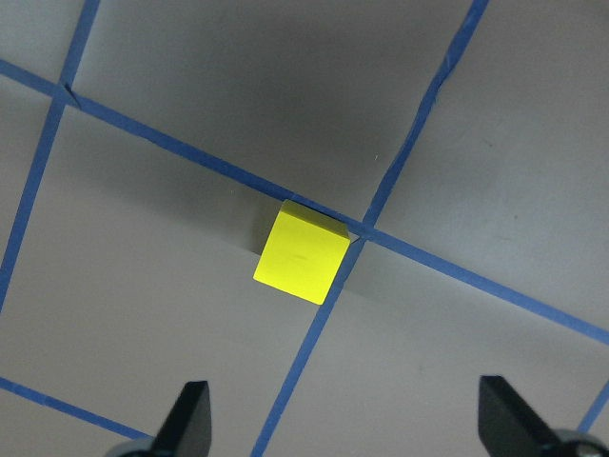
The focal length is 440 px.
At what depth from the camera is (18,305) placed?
34.6 centimetres

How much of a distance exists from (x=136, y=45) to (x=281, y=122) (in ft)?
0.368

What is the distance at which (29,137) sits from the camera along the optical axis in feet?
1.045

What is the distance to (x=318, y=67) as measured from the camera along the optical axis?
30.6 centimetres

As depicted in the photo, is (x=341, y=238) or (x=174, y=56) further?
(x=174, y=56)

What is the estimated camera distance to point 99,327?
13.73 inches

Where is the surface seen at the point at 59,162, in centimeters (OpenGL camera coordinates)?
(-18.1, 5.0, -32.3)

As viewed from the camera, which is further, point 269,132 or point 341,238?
point 269,132

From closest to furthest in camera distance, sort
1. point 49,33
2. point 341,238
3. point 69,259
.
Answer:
point 341,238
point 49,33
point 69,259

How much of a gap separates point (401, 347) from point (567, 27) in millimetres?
257

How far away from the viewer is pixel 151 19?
30.1cm

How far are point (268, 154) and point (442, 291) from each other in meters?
0.167

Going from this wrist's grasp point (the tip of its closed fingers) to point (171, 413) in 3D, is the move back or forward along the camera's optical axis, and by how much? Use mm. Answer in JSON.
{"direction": "back", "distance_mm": 37}

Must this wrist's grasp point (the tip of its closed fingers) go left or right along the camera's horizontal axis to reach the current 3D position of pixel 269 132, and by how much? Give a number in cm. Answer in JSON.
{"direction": "left", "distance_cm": 3.9}

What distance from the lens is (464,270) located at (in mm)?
334

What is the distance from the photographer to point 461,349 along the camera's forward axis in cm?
34.8

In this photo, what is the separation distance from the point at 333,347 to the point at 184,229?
0.486 ft

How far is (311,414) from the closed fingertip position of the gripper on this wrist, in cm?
22.3

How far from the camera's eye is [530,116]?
1.015ft

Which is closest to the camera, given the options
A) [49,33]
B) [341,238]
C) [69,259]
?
[341,238]

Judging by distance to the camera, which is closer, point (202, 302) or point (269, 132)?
point (269, 132)

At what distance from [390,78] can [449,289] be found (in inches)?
6.40

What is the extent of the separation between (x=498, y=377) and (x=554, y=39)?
0.260 metres

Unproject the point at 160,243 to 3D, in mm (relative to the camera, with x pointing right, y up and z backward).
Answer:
(-111, -10, -334)

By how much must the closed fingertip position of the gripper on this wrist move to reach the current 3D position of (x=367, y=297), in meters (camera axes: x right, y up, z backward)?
(0.034, 0.006, -0.180)

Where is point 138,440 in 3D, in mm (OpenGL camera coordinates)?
(-138, -172, -361)

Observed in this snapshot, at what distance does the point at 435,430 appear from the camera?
14.30 inches
